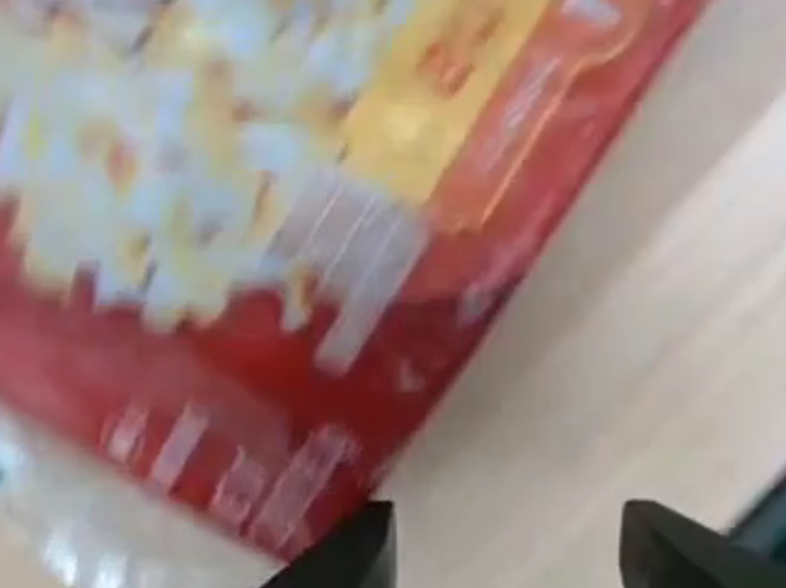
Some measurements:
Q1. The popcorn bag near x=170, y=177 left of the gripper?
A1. yes

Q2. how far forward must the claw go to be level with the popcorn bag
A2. In the gripper's forward direction, the gap from the tips to the popcorn bag measures 0.7 centimetres.

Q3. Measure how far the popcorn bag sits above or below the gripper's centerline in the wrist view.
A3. Viewed through the wrist-mounted camera, the popcorn bag is displaced vertically from the gripper's boresight by 4.7 centimetres up.

